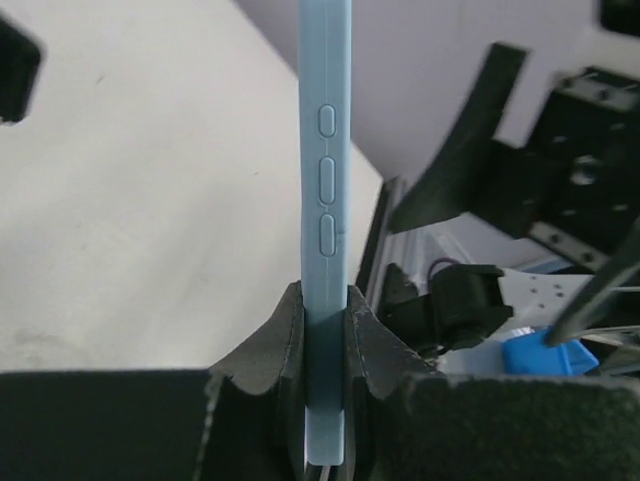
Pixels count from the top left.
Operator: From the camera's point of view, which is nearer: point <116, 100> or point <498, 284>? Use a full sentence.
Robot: Of point <116, 100> and point <498, 284>, the one in front from the camera's view is point <116, 100>.
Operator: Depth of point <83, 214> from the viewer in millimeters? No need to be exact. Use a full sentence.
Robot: Point <83, 214> lies at roughly 324 mm from the camera.
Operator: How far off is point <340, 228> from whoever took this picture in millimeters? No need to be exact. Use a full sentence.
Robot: The image puts point <340, 228> at a depth of 113 mm.
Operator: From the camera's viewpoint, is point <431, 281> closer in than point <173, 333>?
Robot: No
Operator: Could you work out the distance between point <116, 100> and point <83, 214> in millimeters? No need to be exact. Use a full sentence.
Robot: Measured point to point, point <116, 100> and point <83, 214> are 121 mm apart.
